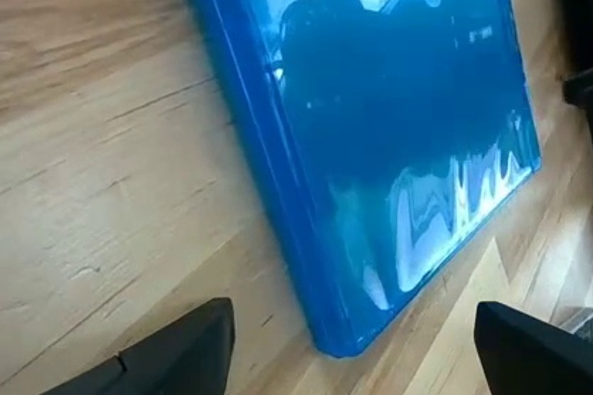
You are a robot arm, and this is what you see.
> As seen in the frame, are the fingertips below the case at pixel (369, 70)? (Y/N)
Y
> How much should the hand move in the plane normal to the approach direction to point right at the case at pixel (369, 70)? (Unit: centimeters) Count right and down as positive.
[0.4, -5.7]
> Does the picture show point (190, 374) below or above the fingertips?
below
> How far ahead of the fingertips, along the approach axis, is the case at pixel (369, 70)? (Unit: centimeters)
5.1
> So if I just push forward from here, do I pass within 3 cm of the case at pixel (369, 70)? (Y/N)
N
